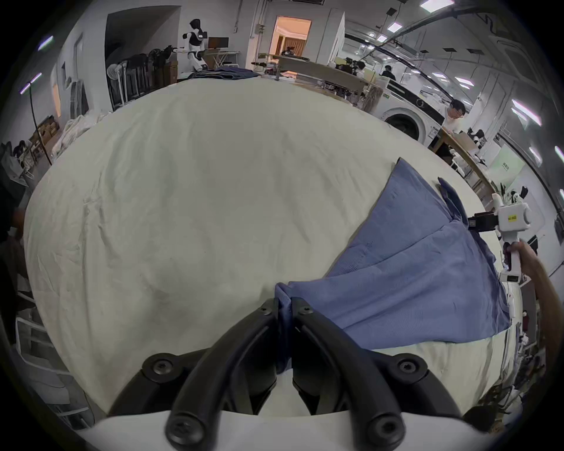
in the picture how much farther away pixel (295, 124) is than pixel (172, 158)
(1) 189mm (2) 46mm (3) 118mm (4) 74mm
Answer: 3
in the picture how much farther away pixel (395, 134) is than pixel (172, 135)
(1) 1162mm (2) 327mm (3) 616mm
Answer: 2
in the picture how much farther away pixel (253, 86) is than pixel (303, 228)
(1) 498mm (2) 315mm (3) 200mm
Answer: 2
